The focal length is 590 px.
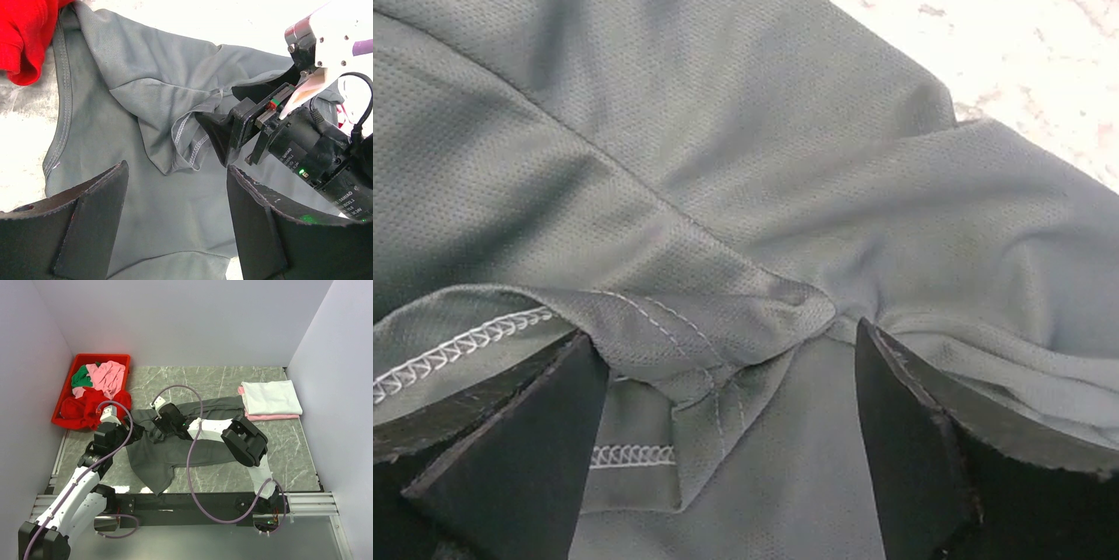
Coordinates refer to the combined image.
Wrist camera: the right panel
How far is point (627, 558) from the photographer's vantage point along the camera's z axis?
0.17 meters

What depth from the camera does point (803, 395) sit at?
0.595 feet

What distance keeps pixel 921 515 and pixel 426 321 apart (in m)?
0.12

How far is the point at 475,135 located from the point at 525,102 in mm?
15

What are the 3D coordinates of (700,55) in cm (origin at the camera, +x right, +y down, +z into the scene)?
(-1.3, -6.7, 17.4)

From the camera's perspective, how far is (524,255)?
0.16 meters

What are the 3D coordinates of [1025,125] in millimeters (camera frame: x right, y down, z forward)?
(94, -52, 197)

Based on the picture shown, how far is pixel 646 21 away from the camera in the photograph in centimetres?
16.9

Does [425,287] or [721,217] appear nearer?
[425,287]

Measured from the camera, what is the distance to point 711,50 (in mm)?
175

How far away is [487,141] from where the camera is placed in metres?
0.15

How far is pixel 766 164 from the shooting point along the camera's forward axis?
177 mm

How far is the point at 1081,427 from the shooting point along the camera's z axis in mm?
197

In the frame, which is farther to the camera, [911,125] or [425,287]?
[911,125]

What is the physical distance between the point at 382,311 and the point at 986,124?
172 millimetres

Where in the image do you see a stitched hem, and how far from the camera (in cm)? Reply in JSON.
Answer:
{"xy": [693, 337], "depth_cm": 15.1}

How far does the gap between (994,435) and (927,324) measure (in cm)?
10.9

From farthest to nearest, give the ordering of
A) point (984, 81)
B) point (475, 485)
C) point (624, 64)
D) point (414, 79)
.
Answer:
point (984, 81)
point (624, 64)
point (414, 79)
point (475, 485)
